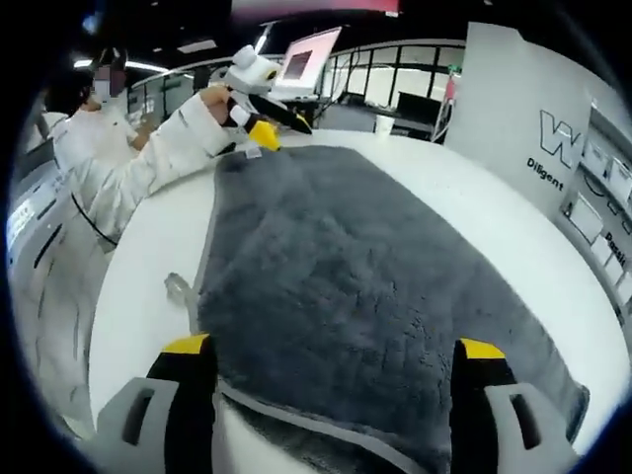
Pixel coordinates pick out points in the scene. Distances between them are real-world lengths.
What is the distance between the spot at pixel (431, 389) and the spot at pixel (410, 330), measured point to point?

They're about 5.2 cm apart.

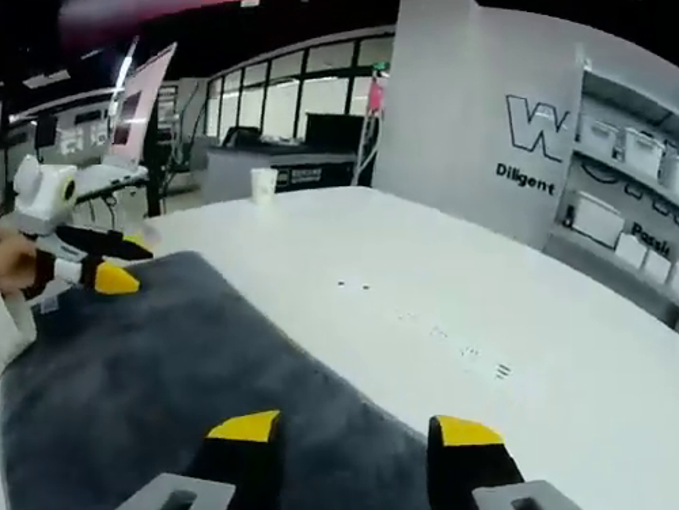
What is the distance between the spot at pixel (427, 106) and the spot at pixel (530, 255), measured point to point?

They're about 219.7 cm apart.

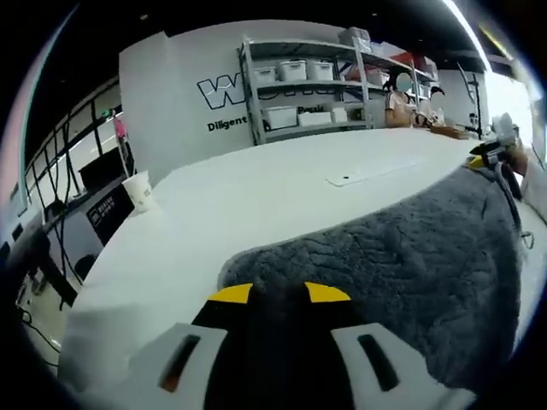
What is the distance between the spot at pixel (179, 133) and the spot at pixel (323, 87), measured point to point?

They're about 222.7 cm apart.

